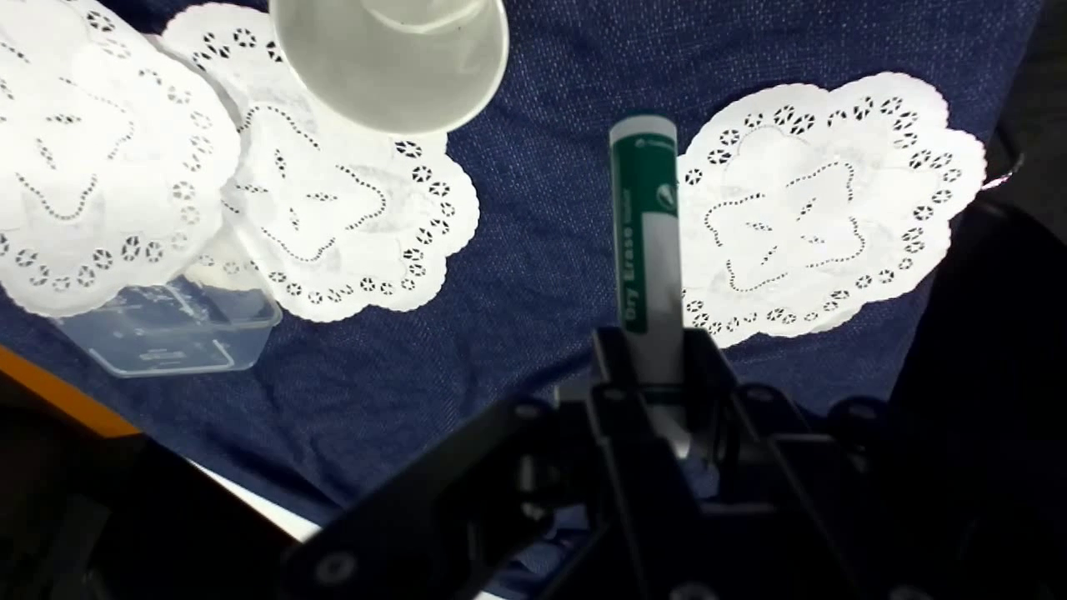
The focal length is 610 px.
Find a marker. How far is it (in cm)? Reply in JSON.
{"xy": [643, 136], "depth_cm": 17.0}
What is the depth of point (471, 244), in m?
0.454
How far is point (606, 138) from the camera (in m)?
0.381
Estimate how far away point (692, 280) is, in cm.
48.6
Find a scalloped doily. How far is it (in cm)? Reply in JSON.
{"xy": [831, 176], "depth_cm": 41.2}
